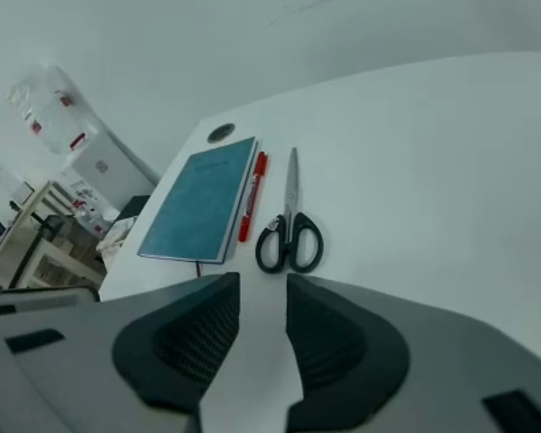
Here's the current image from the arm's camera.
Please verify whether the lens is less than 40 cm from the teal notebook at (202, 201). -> Yes
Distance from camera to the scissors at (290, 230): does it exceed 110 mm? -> Yes
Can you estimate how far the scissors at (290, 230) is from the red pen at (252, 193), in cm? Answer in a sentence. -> As the crow flies, the red pen at (252, 193) to the scissors at (290, 230) is 7.5 cm.
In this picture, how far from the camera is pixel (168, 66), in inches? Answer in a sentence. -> Measured from the camera, pixel (168, 66) is 22.3 in away.
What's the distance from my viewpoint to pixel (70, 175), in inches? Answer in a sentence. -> The camera sees pixel (70, 175) at a depth of 31.8 in.
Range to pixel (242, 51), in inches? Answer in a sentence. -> Measured from the camera, pixel (242, 51) is 19.8 in away.
